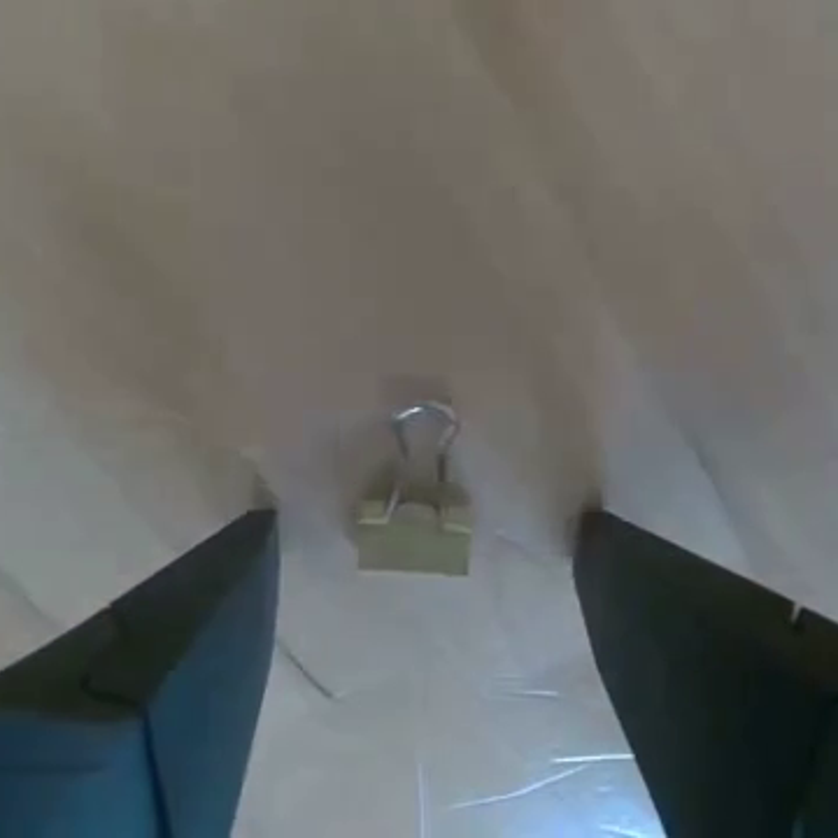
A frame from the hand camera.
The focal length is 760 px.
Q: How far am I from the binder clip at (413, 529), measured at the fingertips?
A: I estimate 8 millimeters.
